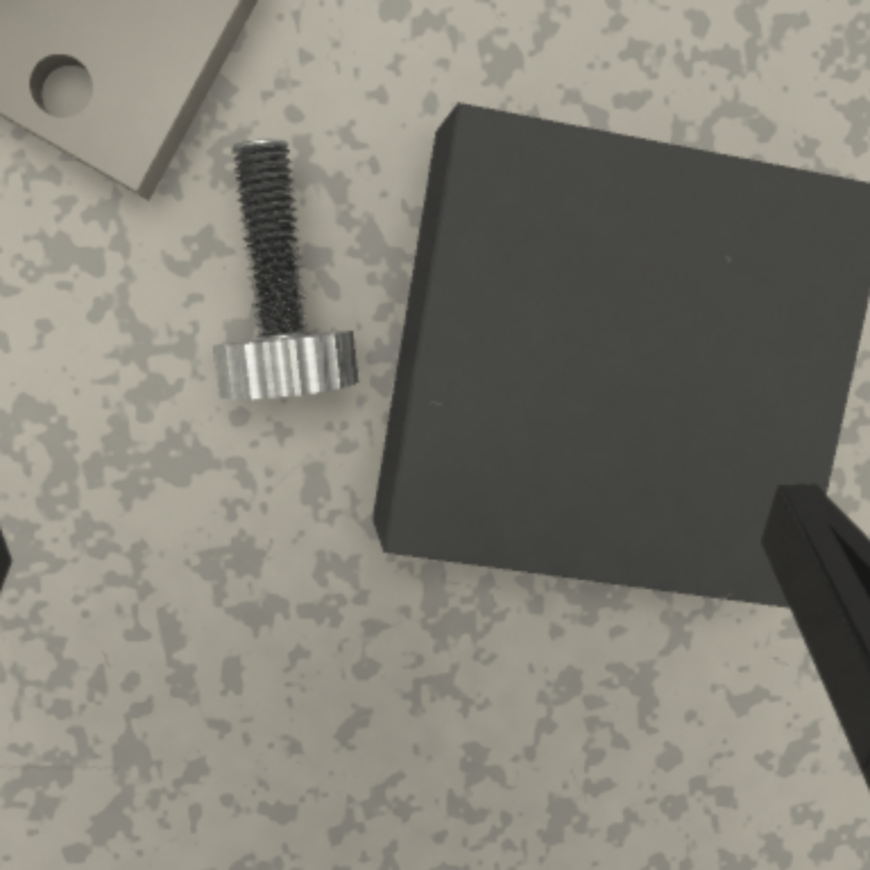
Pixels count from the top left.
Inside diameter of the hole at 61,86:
0.6 inches
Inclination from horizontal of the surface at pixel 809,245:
0 degrees
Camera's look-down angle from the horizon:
79 degrees
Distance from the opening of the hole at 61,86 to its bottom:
0.5 inches
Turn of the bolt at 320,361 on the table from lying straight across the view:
84 degrees
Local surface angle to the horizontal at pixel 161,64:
0 degrees
